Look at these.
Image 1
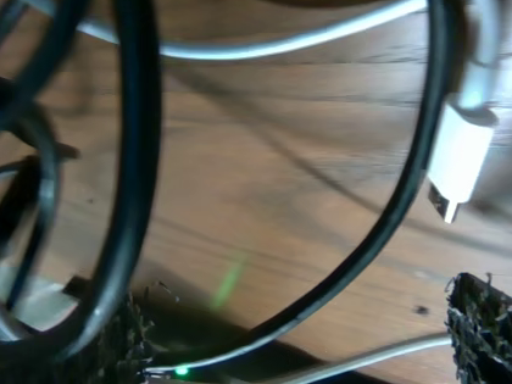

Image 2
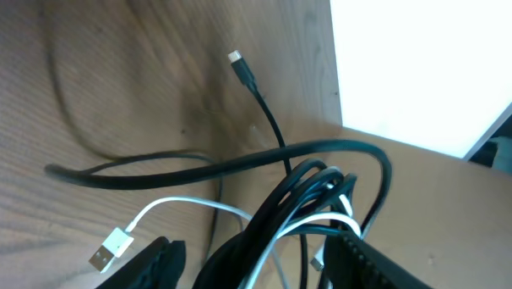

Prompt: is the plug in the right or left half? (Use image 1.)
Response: right

